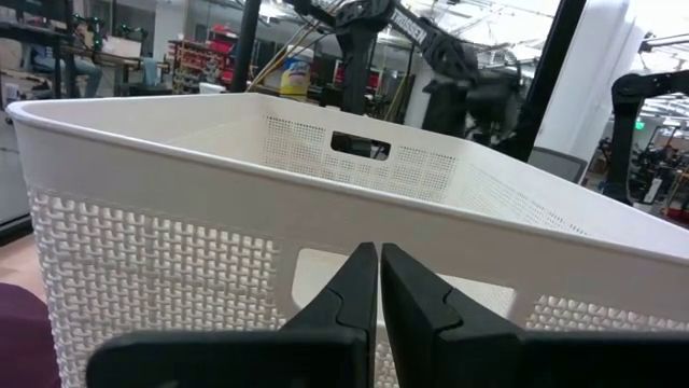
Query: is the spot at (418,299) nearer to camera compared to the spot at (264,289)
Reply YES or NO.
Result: YES
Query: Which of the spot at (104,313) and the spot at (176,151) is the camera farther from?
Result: the spot at (104,313)
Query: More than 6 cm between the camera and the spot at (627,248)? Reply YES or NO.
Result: YES
